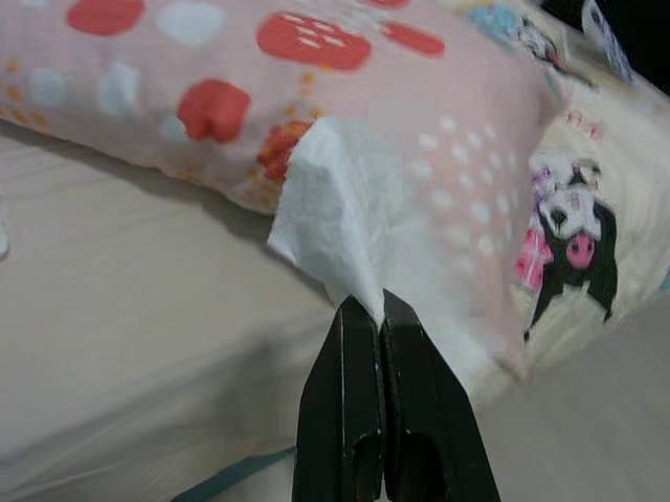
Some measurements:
Need depth of the white tissue at [341, 213] from the camera.
(a) 6.6 centimeters (b) 14.9 centimeters (c) 9.9 centimeters
(c)
How far away does the surface at [144, 265] sit from the point where this was shot?
(a) 25.0 centimeters (b) 37.0 centimeters
(b)
Can you tell how far the surface at [375, 88] is from the camera?
(a) 15.8 centimeters (b) 29.6 centimeters (c) 55.3 centimeters
(b)
